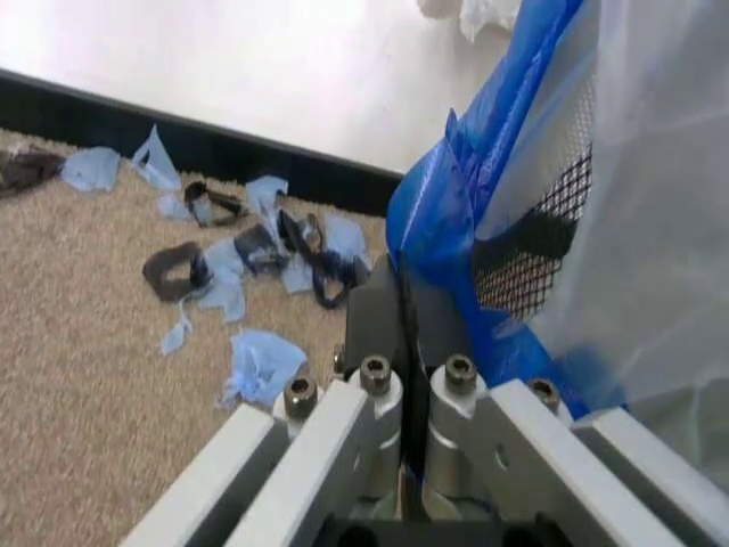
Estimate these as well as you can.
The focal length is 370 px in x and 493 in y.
Of the pair the spot at 283,360 and the spot at 385,189, the one farther out is the spot at 385,189.
Looking through the camera, the spot at 365,260 is about 16.3 inches away.
In camera coordinates, the spot at 505,409 has a depth of 2.7 inches.
The direct distance between the spot at 478,139 and the spot at 235,488 works out to 3.8 inches.
Straight-line distance, the spot at 385,189 to the spot at 26,378: 14.2 inches.
